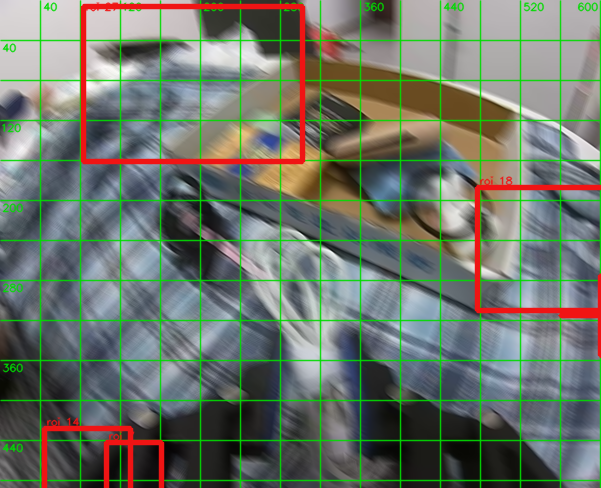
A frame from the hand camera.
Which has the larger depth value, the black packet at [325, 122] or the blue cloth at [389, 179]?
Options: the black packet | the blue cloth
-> the black packet
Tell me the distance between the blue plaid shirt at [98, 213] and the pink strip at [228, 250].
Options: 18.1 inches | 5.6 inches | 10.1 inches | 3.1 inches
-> 5.6 inches
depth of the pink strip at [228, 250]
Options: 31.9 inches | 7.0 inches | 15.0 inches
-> 7.0 inches
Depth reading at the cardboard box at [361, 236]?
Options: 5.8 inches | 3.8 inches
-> 5.8 inches
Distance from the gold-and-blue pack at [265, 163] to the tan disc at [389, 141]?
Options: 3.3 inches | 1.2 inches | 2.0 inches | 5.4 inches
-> 3.3 inches
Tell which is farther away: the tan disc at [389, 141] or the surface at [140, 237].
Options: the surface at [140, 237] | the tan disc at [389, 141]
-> the surface at [140, 237]
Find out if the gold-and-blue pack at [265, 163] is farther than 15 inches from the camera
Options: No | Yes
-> No
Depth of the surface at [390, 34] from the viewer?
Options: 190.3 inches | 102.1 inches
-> 102.1 inches
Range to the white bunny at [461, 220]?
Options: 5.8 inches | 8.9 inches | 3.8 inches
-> 5.8 inches
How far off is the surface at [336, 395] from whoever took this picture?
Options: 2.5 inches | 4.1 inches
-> 4.1 inches
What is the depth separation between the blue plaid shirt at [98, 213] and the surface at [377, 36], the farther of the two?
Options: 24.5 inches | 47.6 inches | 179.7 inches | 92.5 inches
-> 92.5 inches
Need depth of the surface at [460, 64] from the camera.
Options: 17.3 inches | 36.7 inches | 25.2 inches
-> 36.7 inches
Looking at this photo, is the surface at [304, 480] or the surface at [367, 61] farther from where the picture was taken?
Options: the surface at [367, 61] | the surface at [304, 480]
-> the surface at [367, 61]
